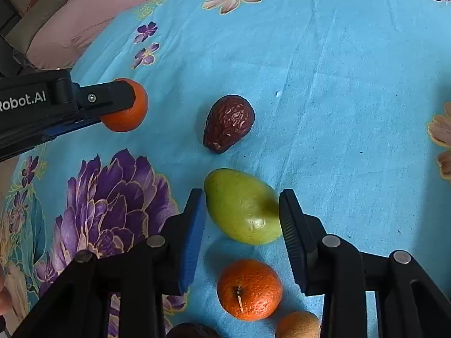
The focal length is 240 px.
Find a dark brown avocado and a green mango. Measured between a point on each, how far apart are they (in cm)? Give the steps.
Dark brown avocado: at (228, 122), depth ≈ 16.8 cm
Green mango: at (241, 206), depth ≈ 11.2 cm
Difference in the image plane ≈ 4.3 cm
Depth difference = 16.8 - 11.2 = 5.6 cm
Distance = sqrt(difference in the image plane^2 + depth difference^2) = sqrt(4.3^2 + 5.6^2) = 7.1 cm
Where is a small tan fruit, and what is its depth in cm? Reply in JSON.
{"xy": [298, 331], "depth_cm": 8.8}
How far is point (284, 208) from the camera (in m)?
0.099
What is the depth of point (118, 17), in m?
0.403
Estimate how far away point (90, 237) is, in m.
0.172
